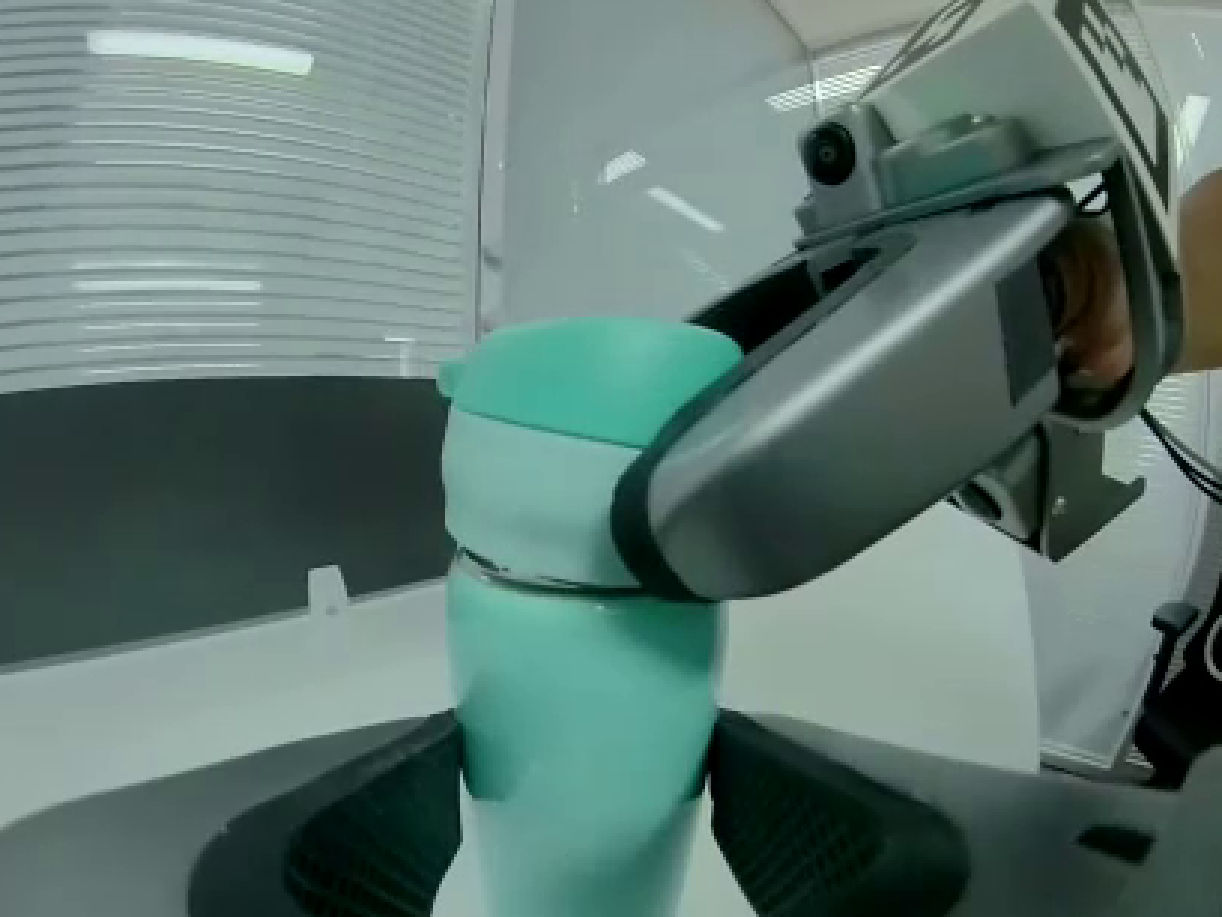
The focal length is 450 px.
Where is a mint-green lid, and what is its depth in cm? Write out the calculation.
Location: (584, 377)
Opposite edges: (578, 434), (598, 316)
Size in pixels = sqrt((598 - 578)**2 + (434 - 316)**2) = 120 px
True size ~ 1.8 cm
Depth = focal length * true size / size in pixels = 450 * 1.8 / 120 = 6.8 cm
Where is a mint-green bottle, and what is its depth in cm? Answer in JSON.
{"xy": [584, 685], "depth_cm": 7.2}
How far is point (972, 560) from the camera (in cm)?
51.4
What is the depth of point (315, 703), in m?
0.295
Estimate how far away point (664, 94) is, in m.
0.587
